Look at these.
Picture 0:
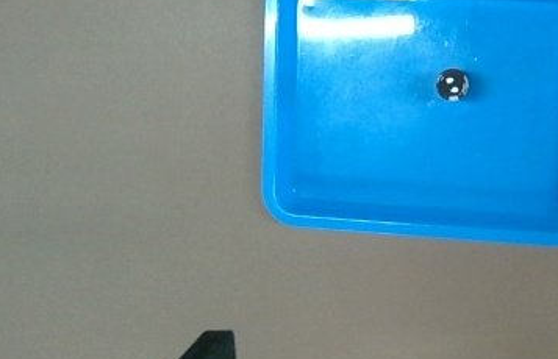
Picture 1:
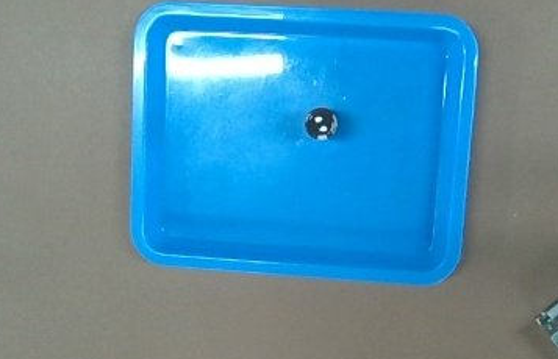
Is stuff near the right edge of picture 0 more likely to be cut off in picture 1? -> no
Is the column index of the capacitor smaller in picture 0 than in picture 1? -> no
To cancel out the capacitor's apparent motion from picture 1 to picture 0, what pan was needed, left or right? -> right
